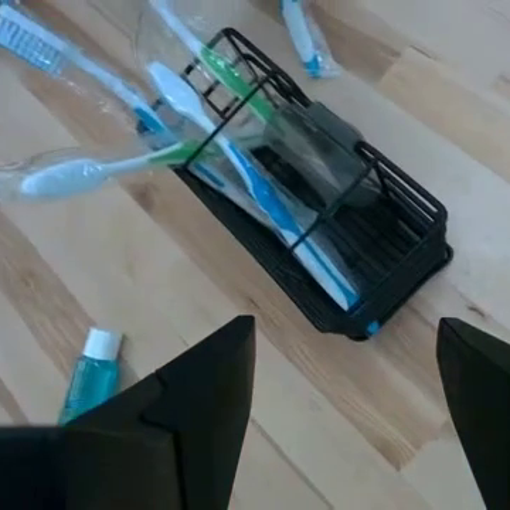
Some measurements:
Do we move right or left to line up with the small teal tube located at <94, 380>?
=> Left
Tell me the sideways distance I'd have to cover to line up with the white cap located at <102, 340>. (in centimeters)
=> Left by 15cm
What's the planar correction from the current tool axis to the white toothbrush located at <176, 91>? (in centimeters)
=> Left by 7cm, up by 5cm
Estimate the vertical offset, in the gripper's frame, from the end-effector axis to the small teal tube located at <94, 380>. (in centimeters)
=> Down by 14cm
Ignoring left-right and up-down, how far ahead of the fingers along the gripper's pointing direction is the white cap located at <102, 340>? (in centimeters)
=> 18cm
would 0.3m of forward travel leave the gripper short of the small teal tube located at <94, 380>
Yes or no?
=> No
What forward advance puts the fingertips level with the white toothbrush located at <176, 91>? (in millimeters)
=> 145mm
